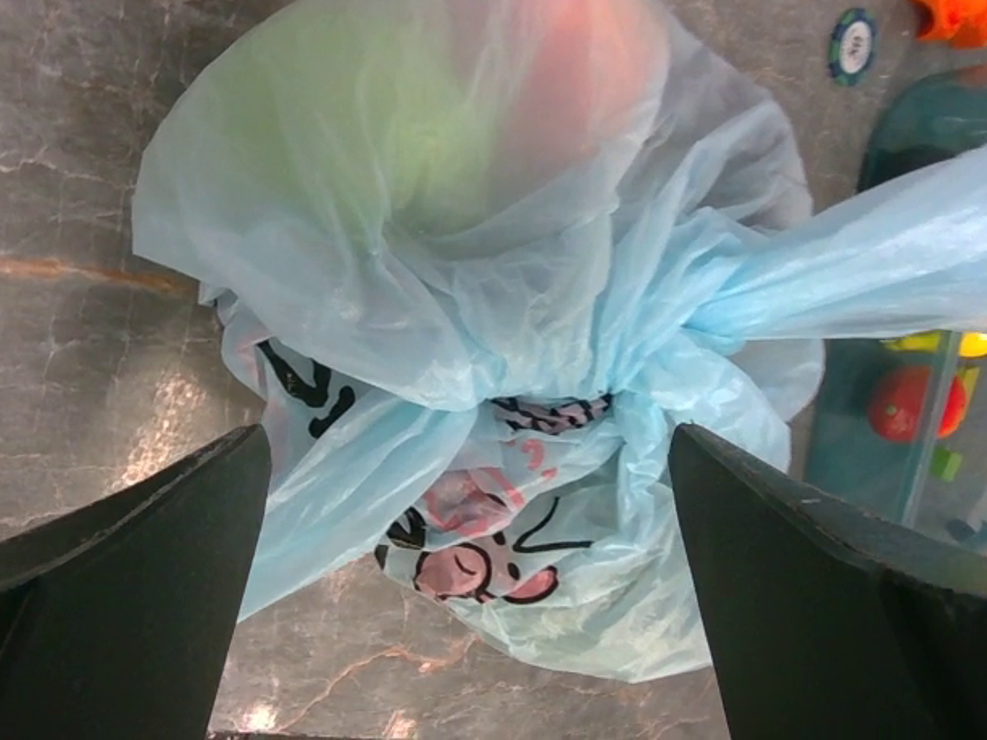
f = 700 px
The plastic bag at (x=473, y=191): nearer than 10 centimeters to the end effector's fingertips? (yes/no)
Answer: yes
